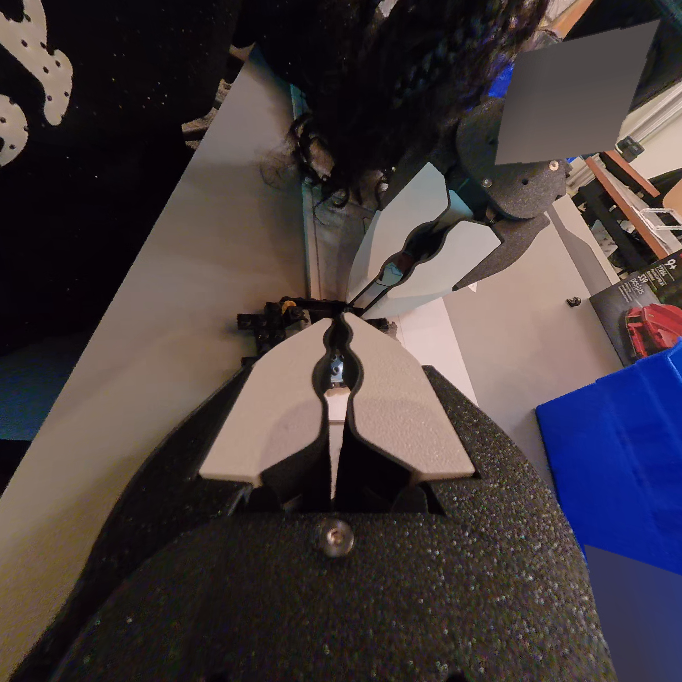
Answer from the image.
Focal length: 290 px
Judging from the image, how far is the point at (583,534) from the point at (432,233) in cm? 22.4 centimeters.
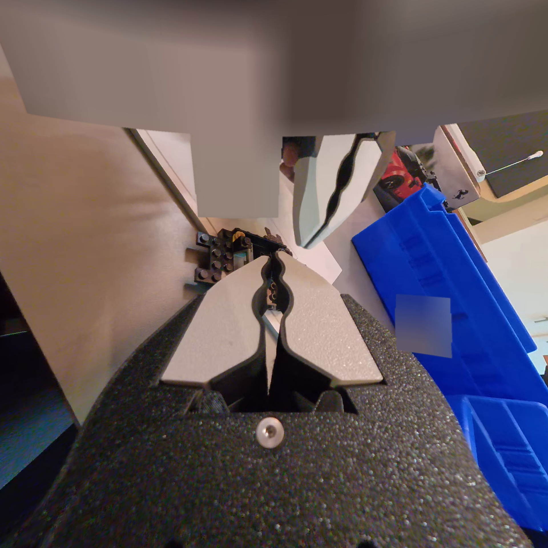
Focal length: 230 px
Judging from the image, how far is the point at (171,257) from the point at (30,241) in cm? 5.7 centimeters.
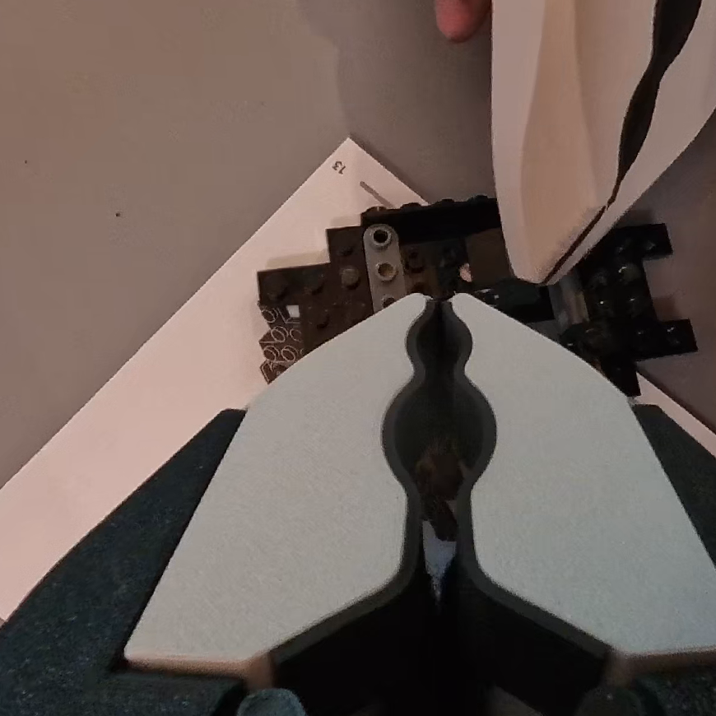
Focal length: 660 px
Judging from the image, how far is the point at (16,52) from the point at (643,493) in cm? 17.9 centimeters.
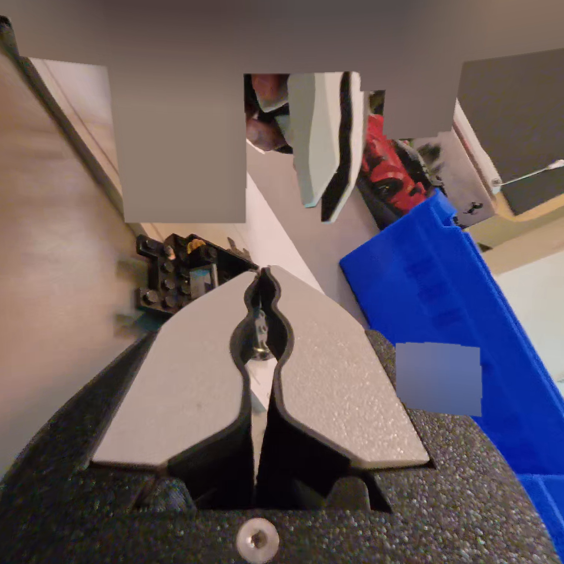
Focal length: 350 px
Judging from the image, how far is the point at (128,484) from the point at (521,452) in cm? 32.3 centimeters.
